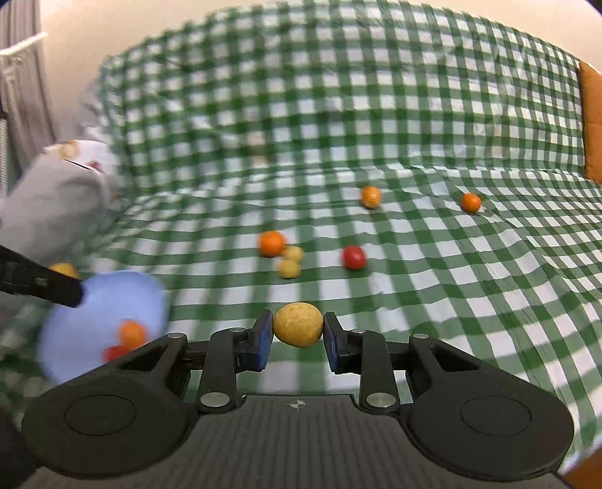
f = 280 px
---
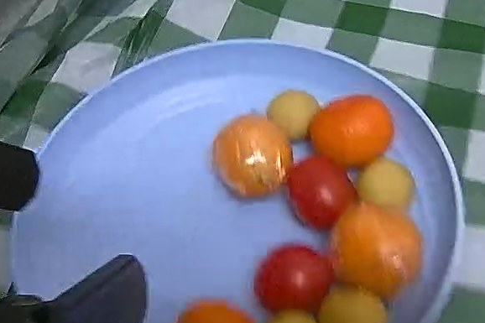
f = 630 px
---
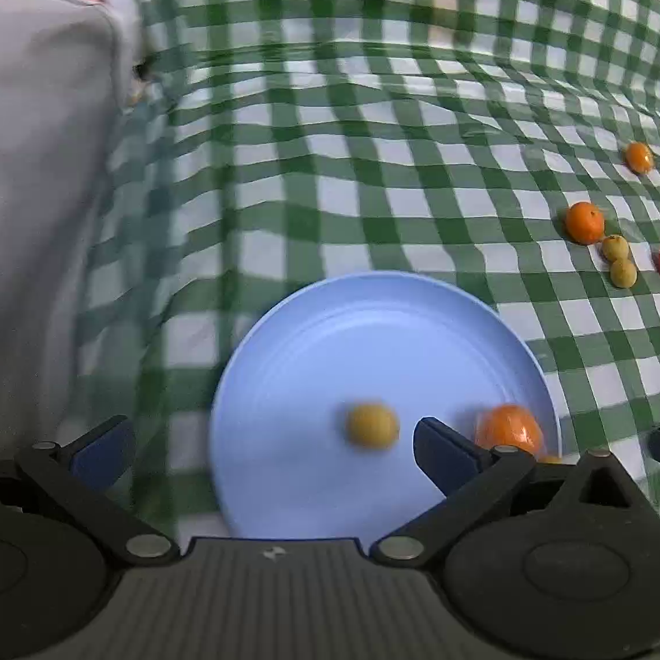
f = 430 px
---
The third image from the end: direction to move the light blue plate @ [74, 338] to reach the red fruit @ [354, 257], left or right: right
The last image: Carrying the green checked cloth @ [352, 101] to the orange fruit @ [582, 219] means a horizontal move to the right in the frame.
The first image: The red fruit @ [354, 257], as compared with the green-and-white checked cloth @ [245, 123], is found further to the right in the image.
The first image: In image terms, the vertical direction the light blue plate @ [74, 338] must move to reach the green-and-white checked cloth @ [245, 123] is up.
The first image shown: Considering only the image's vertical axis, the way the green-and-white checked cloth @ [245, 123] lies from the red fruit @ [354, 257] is up.
